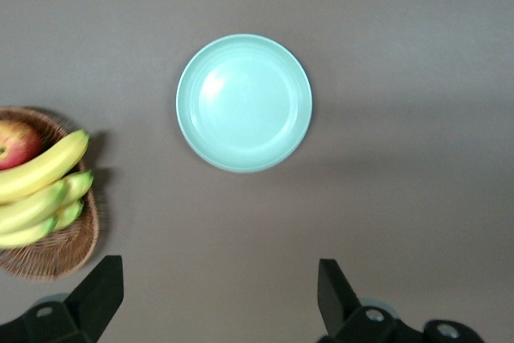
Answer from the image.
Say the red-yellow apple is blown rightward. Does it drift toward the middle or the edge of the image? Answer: The middle.
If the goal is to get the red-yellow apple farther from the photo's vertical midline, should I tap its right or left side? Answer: Right.
